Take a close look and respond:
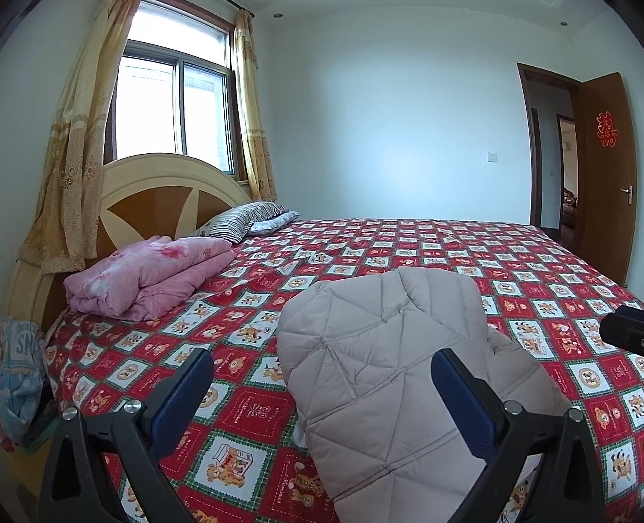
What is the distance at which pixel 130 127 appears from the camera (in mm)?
1067

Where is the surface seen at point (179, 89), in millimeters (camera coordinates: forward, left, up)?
(1282, 944, 1168)

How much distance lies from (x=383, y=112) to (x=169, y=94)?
1809mm

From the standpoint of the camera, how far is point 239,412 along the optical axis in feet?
1.016

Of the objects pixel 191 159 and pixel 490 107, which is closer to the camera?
pixel 191 159

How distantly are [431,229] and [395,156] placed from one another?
4.231ft

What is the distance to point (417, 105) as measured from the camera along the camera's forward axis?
1996mm

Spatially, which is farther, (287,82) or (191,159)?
(287,82)

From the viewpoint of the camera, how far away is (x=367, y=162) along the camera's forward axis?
7.605 ft

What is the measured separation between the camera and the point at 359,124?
221.4 cm

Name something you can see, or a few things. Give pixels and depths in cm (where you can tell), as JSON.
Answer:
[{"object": "window", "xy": [177, 100]}, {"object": "red paper ornament", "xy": [608, 129]}, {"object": "striped pillow", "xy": [241, 222], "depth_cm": 136.7}, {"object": "headboard", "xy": [165, 193], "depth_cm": 118.9}, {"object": "beige quilted jacket", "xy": [387, 364]}, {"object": "bedspread", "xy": [532, 279], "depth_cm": 60.1}]

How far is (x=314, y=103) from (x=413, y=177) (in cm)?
119.6

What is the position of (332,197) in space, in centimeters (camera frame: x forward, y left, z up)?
(252.6, -9.9, 62.5)

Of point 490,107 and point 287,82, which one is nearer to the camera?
point 490,107

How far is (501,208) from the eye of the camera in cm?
205.4

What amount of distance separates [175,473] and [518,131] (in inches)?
117.08

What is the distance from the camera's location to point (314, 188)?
2541 mm

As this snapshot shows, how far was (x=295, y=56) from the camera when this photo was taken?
2.096 m
